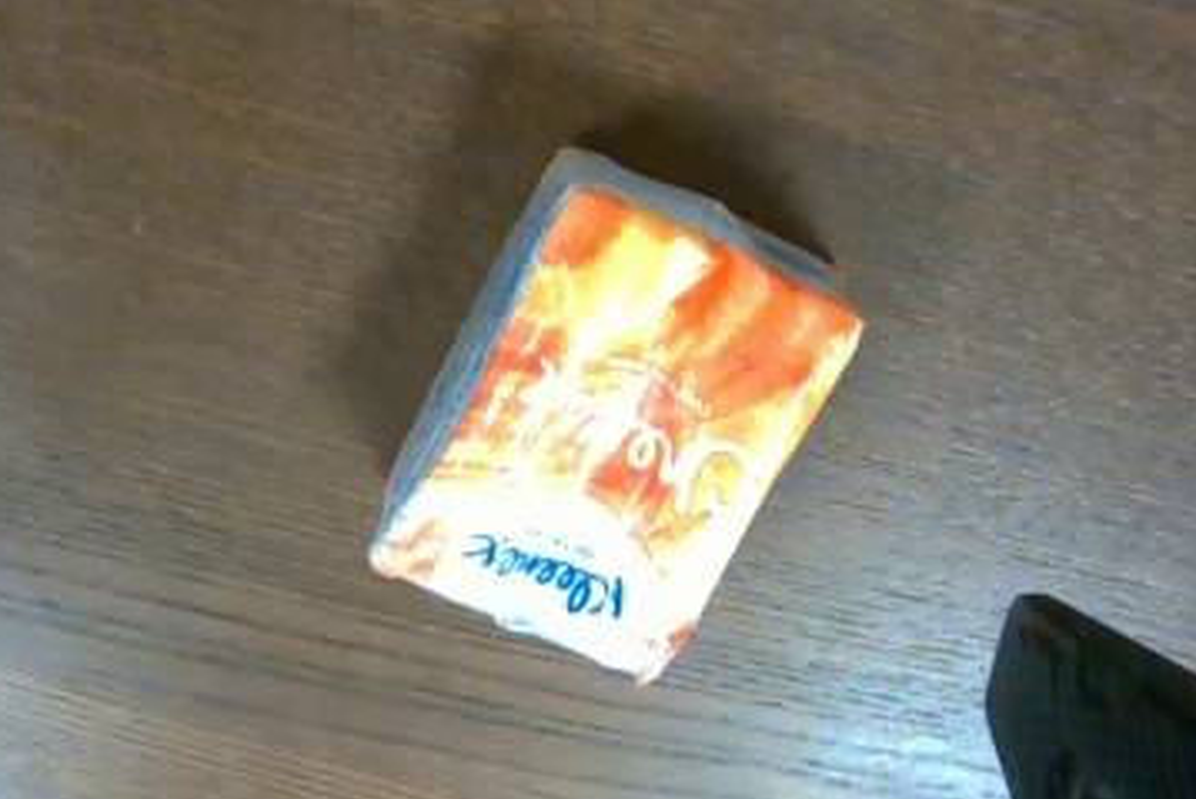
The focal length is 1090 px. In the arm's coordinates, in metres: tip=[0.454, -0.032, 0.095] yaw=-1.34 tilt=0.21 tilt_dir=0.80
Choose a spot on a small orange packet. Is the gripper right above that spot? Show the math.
Small orange packet: at (649, 356)
Where the gripper would land: (517, 365)
Error right in the image ≈ 0.020 m
Error up in the image ≈ 0.002 m
Image right, in the arm's axes = (cos(yaw), sin(yaw)) = (cos(-1.34), sin(-1.34)) = (0.229, -0.973)
Image up, in the arm's axes = (-sin(yaw), cos(yaw)) = (0.973, 0.229)
Move = error right × image right + error up × image up = 0.020 × (0.229, -0.973) + 0.002 × (0.973, 0.229) = (0.007, -0.019) m
New position = tip + move = (0.454, -0.032) + (0.007, -0.019) = (0.461, -0.051) m
Distance to move = √(0.007² + (-0.019)²) = 0.02025 m
Lined up (within 0.02 m)? 0.02025 ≥ 0.02, so no
